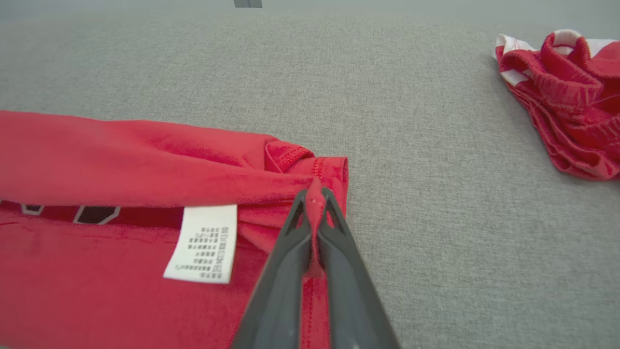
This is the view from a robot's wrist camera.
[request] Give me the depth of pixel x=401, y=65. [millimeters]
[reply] 247 mm
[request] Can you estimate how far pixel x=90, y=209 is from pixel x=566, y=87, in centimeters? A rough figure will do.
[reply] 32 cm
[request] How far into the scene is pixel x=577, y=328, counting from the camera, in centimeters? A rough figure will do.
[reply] 12 cm
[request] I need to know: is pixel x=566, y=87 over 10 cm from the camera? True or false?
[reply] true
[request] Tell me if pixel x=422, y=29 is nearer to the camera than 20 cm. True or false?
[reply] false
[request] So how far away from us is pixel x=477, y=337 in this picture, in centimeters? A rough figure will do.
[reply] 12 cm
